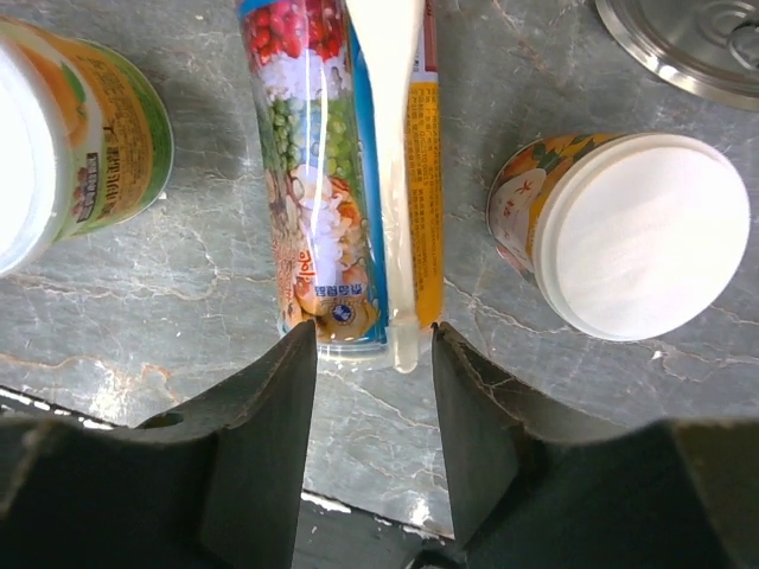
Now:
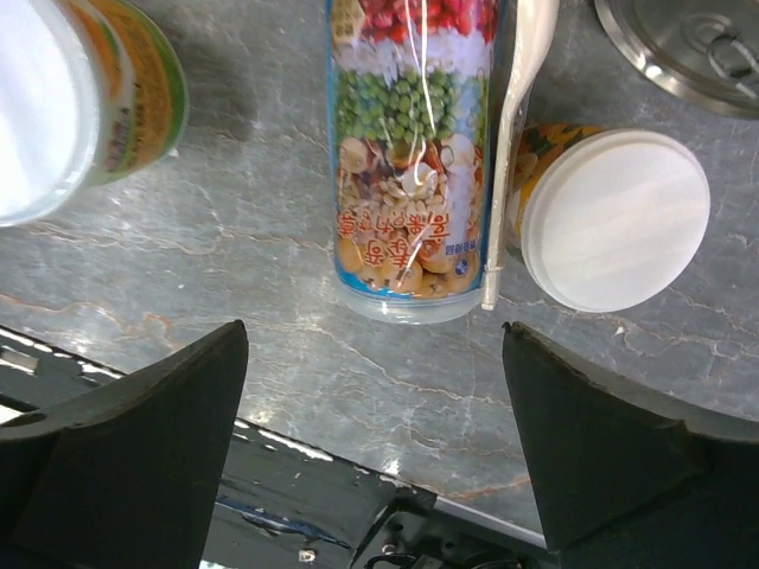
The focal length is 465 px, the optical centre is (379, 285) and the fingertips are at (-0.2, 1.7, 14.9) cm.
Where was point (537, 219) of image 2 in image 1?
[550, 241]
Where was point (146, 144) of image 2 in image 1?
[123, 188]
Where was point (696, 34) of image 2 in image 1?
[714, 25]
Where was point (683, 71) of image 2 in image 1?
[701, 68]
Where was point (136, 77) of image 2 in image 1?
[106, 120]
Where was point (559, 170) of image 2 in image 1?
[569, 184]
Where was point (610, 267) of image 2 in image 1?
[638, 288]
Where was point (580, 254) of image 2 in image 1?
[601, 276]
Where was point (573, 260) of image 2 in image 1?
[594, 283]
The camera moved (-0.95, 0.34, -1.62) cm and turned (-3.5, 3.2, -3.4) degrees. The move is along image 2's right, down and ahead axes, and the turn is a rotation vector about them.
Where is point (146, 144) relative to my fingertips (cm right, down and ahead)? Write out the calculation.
Match in image 1: (123, 188)
Lens distortion: small
Corrected for the turn = (123, 188) rotated by (3.5, -3.2, 3.4) degrees = (91, 137)
Parallax in x = 91 − 146 = -55 px
Pixels from centre = 91 − 379 = -288 px
Depth = (focal length × move right − pixels from centre × move ahead) / parallax = (465 × (-0.95) − (-288) × (-1.62)) / (-55) = (-441.75 − 466.56) / (-55) = -908.31 / (-55) = 16.5 cm
Right of the camera ≈ -8.4 cm
Down from the camera ≈ -5.1 cm
Offset = (right, down, depth) − fingertips = (-8.4, -5.1, 16.5) − (-0.2, 1.7, 14.9) = (-8.2, -6.8, 1.6) cm
Would the fingertips close on that exact spot? no
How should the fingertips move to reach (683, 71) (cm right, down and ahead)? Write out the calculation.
Match in image 1: (701, 68)
Lens distortion: small
Corrected for the turn = (701, 68) rotated by (3.5, -3.2, 3.4) degrees = (685, 60)
Parallax in y = 60 − 71 = -11 px
Pixels from centre = 60 − 285 = -225 px
Depth = (focal length × move down − pixels from centre × move ahead) / parallax = (465 × 0.34 − (-225) × (-1.62)) / (-11) = (158.1 − 364.5) / (-11) = -206.4 / (-11) = 18.8 cm
Right of the camera ≈ 12.5 cm
Down from the camera ≈ -8.7 cm
Offset = (right, down, depth) − fingertips = (12.5, -8.7, 18.8) − (-0.2, 1.7, 14.9) = (12.7, -10.4, 3.9) cm
Would the fingertips close on that exact spot? no
